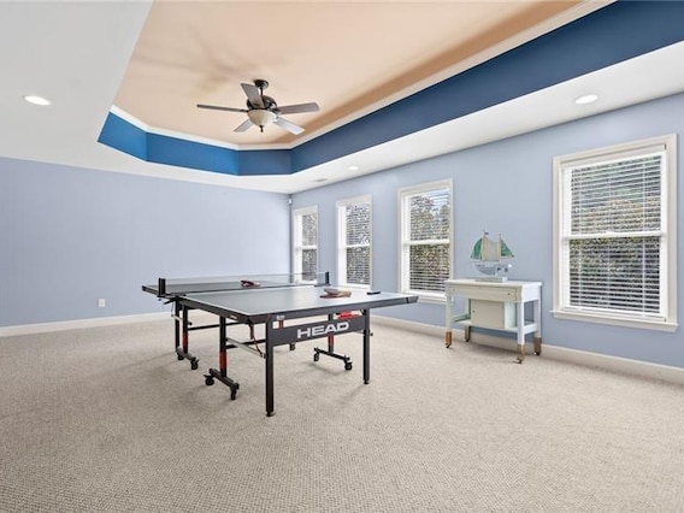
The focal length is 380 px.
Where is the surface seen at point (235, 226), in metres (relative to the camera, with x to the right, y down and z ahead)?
(-2.08, -0.58, 7.38)

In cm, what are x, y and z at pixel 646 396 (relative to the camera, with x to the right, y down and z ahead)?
(232, 107, 287)

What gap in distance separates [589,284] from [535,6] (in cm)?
257

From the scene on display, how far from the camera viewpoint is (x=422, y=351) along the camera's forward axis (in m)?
4.33

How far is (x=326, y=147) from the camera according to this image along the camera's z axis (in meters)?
5.52

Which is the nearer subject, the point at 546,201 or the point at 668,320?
the point at 668,320

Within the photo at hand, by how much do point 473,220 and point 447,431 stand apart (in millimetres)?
3042

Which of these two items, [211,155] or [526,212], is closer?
[526,212]

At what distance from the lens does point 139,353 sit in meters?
4.26

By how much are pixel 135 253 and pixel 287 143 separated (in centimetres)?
308

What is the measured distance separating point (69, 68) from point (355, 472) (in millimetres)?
3336

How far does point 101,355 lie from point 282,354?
198 centimetres

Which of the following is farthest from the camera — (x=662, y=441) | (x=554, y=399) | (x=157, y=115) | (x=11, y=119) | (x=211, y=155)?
(x=211, y=155)

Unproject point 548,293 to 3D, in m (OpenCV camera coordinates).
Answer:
(2.20, 0.39, 4.01)

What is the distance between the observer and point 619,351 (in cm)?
350

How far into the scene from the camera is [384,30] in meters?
3.13

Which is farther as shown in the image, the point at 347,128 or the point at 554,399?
the point at 347,128

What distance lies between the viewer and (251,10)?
111 inches

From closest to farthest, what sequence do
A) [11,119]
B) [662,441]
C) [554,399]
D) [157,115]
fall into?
[662,441] → [554,399] → [11,119] → [157,115]

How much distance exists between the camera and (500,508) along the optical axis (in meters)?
1.62

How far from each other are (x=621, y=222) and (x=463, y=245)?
5.70 feet

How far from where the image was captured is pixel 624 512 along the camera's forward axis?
1596 mm

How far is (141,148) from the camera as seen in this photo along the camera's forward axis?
17.6ft
